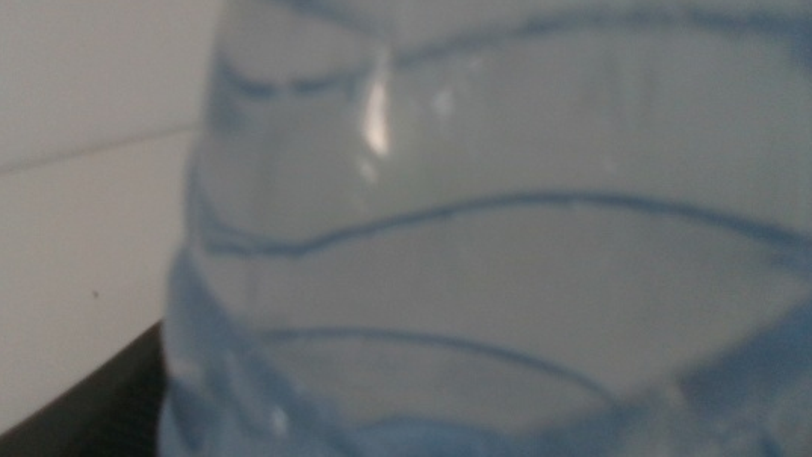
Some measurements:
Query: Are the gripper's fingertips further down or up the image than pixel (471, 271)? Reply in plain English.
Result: The gripper's fingertips are further down in the image.
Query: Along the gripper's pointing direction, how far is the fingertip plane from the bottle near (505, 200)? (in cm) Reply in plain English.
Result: 15.6 centimeters or so.
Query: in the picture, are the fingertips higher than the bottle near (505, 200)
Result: No.
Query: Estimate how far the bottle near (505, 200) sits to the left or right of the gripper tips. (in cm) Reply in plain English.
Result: Best guess: 4.5 centimeters right.
